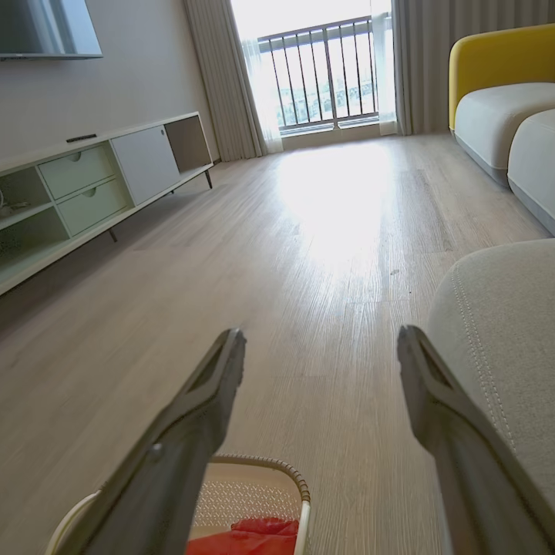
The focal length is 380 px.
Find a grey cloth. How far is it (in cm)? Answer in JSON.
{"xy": [237, 128], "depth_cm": 365.6}
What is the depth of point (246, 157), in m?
3.77
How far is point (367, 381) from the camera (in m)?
0.82
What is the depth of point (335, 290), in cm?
118.9
